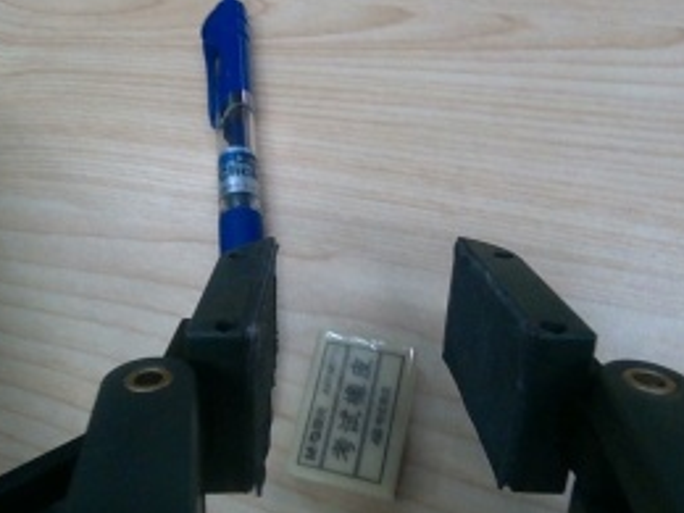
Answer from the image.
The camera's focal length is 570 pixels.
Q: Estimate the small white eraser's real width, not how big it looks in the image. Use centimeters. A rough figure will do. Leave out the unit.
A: 2
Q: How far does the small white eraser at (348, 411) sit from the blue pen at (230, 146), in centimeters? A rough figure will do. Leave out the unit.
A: 8
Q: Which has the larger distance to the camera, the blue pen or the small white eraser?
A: blue pen
